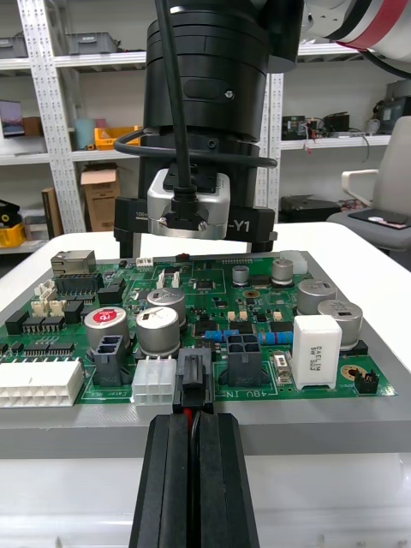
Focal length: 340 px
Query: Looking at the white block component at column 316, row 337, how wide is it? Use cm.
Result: 1.6
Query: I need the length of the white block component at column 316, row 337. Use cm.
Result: 2.5
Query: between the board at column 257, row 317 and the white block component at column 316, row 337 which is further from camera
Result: board
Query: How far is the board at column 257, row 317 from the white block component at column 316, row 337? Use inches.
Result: 2.4
